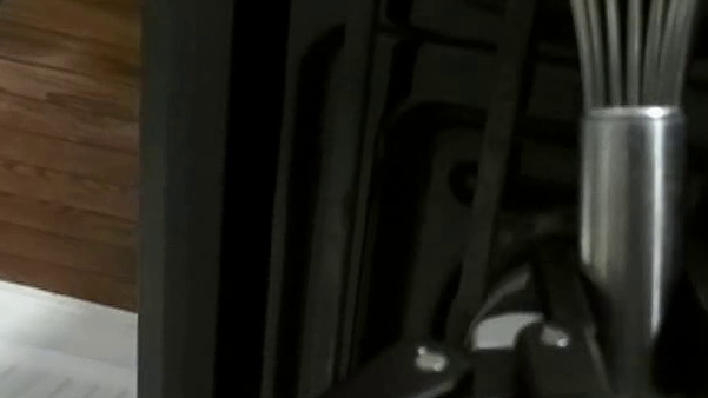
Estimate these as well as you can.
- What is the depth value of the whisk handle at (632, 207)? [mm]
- ~146mm.
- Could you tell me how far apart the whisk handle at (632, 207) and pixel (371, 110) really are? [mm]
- ~189mm.
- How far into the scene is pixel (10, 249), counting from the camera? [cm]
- ~159.3cm.
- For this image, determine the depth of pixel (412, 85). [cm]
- ~32.8cm.
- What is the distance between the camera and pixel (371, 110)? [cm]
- ~32.8cm.
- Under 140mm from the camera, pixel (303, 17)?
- No.
